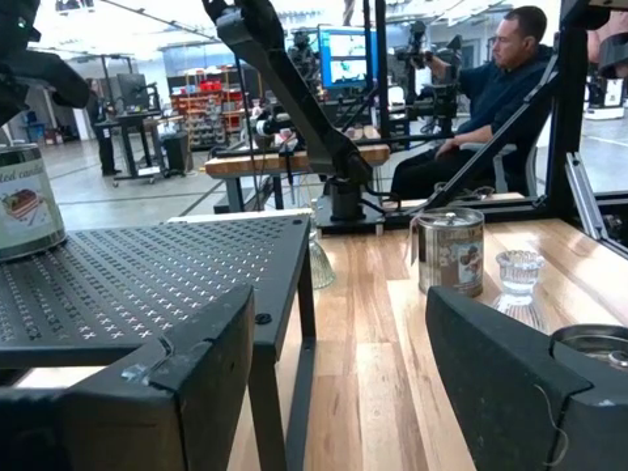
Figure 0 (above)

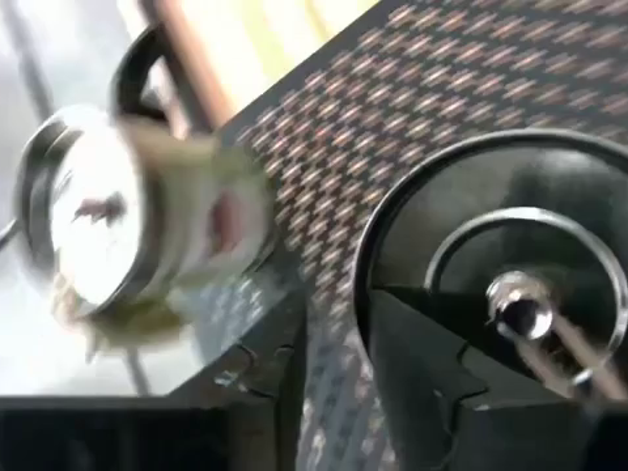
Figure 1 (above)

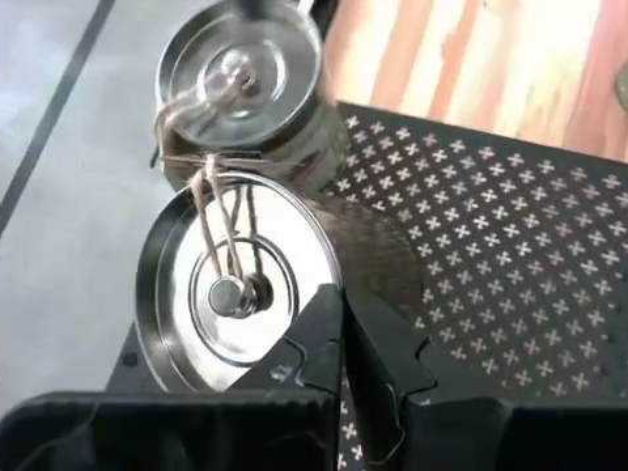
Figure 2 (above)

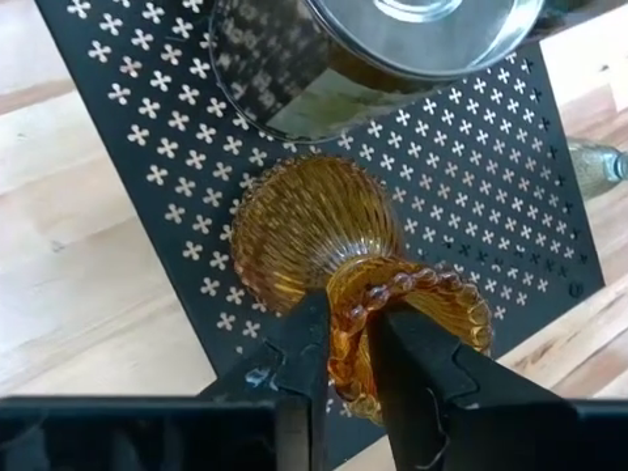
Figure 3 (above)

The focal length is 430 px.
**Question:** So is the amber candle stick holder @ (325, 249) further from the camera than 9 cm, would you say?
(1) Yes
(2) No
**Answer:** (1)

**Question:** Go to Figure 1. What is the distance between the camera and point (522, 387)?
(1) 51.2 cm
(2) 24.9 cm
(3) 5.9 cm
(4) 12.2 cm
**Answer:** (3)

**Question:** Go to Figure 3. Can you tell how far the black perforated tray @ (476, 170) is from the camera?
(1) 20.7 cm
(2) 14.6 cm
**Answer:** (1)

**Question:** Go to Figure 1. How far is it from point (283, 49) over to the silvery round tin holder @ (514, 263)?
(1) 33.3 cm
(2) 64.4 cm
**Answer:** (1)

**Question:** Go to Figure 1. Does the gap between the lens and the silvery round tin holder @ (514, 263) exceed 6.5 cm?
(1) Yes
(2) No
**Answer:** (1)

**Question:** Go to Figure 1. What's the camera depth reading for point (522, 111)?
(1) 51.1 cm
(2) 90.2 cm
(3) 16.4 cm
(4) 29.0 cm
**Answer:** (3)

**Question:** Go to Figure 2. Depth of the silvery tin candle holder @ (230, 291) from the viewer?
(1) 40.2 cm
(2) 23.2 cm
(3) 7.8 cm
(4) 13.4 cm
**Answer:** (4)

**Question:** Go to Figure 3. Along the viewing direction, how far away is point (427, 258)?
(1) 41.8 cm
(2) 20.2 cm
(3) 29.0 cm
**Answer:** (2)

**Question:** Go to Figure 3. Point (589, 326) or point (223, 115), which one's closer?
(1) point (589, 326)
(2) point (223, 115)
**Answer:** (2)

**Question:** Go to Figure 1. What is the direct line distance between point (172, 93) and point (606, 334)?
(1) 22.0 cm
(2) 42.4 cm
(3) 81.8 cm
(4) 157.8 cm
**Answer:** (2)

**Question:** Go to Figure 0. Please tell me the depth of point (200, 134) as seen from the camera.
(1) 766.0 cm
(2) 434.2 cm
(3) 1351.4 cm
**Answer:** (2)

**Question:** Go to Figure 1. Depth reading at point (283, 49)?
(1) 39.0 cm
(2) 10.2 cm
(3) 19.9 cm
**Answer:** (1)

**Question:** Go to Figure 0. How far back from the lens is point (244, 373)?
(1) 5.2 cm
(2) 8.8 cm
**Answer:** (2)

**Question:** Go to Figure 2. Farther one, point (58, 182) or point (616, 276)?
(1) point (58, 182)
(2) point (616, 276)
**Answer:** (1)

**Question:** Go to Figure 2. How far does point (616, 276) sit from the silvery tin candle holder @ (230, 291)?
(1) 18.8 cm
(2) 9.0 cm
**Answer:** (1)

